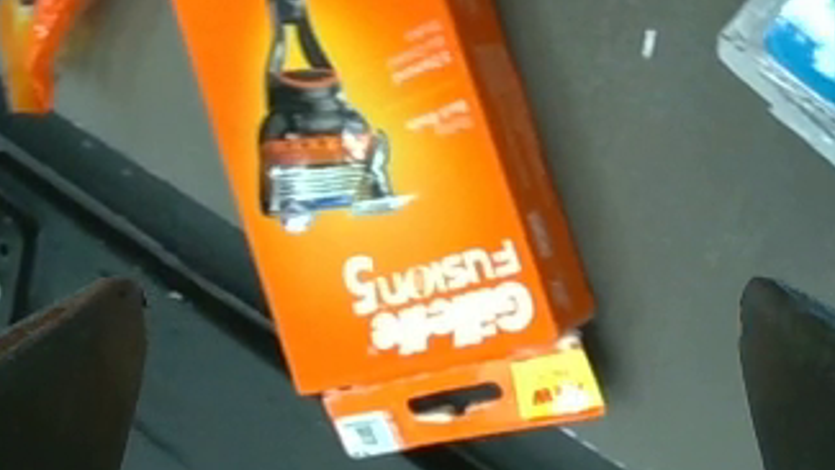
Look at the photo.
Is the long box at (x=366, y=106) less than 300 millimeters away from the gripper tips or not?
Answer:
Yes
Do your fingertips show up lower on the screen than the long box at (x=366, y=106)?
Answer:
Yes
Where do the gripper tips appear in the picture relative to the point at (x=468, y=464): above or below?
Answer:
Above
